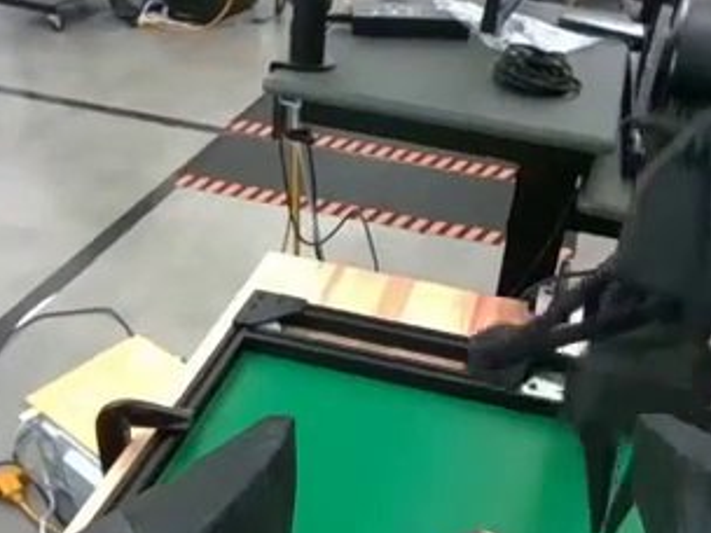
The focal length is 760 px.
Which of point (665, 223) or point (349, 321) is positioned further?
point (349, 321)

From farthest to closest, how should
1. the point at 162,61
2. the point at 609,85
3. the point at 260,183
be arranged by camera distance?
the point at 162,61 → the point at 260,183 → the point at 609,85

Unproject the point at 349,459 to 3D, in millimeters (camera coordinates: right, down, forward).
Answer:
(-5, 167, 648)

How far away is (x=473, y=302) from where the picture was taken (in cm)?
83.8

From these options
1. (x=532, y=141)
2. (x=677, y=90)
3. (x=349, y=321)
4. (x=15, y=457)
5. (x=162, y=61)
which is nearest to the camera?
(x=677, y=90)

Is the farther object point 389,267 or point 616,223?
point 389,267

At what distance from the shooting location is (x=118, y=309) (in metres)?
2.182

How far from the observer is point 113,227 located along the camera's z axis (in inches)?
99.64

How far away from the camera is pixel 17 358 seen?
2.007 m

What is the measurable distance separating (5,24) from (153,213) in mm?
2119

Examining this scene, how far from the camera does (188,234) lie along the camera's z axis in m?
2.506

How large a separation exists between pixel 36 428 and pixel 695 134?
58.33 inches

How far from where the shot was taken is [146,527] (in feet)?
0.229

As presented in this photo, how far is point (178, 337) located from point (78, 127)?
1.421 metres

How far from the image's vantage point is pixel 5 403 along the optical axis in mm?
1871

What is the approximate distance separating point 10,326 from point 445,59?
154.9 cm

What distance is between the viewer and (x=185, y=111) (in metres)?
3.291

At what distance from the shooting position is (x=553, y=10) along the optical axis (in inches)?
52.18

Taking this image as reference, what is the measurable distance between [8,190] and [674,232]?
274.6 centimetres

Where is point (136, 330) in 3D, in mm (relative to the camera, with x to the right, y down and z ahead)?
(-597, 179, 2107)

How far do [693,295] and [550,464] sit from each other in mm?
366

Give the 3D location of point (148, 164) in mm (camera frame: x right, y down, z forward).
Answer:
(-764, -374, 2887)

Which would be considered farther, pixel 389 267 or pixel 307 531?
pixel 389 267
